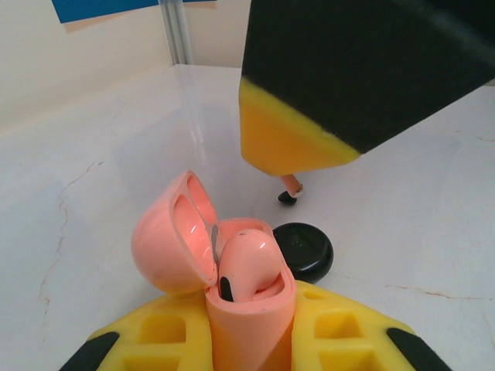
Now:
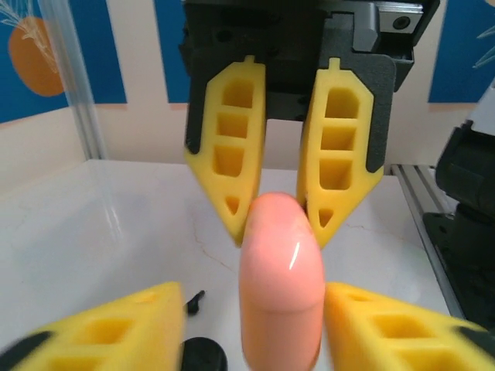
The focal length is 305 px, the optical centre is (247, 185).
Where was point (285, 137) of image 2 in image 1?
hidden
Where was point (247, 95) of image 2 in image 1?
moved
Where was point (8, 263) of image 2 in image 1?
[109, 144]
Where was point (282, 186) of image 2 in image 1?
hidden
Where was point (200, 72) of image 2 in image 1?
moved
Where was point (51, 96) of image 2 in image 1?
out of view
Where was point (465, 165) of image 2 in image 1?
out of view
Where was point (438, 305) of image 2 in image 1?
out of view
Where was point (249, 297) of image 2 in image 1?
moved
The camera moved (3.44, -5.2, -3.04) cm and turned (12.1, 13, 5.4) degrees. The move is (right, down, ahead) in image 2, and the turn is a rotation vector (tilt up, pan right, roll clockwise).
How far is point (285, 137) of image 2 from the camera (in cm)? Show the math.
In image 1: hidden, so can't triangulate
Estimated depth ≈ 65.9 cm
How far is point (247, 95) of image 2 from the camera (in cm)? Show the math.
In image 1: it moved, so can't triangulate
Estimated depth ≈ 10.9 cm
